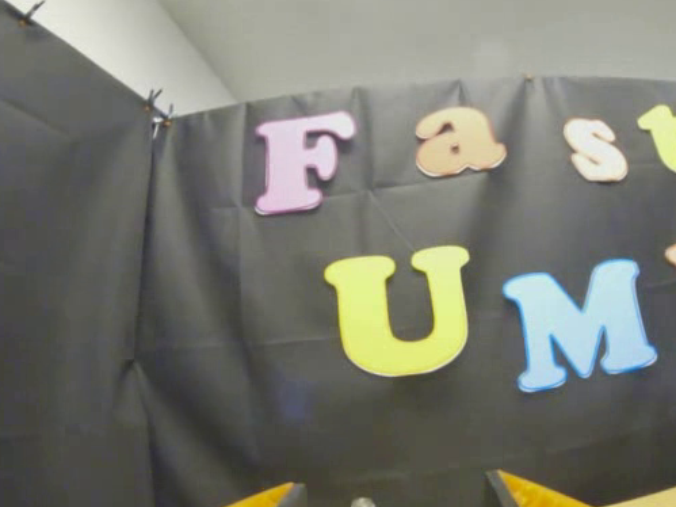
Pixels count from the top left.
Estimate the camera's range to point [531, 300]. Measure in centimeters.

95.1 centimetres.

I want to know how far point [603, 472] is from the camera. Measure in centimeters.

76.6 centimetres.

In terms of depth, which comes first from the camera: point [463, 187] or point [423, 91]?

Point [463, 187].

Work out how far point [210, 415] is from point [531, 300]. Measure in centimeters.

85.8 centimetres.

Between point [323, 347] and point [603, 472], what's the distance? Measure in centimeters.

78.2 centimetres.

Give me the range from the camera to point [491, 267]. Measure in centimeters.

100.2 centimetres.

